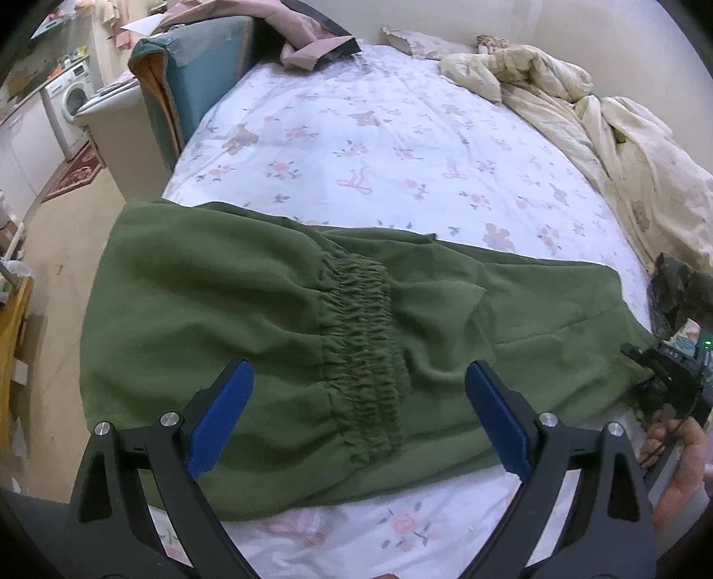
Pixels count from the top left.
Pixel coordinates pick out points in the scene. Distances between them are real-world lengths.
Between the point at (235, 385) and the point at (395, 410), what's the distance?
11.7 centimeters
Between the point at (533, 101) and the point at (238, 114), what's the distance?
88.8 centimeters
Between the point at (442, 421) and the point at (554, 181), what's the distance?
54.1 centimeters
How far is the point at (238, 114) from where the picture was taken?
38.5 centimeters
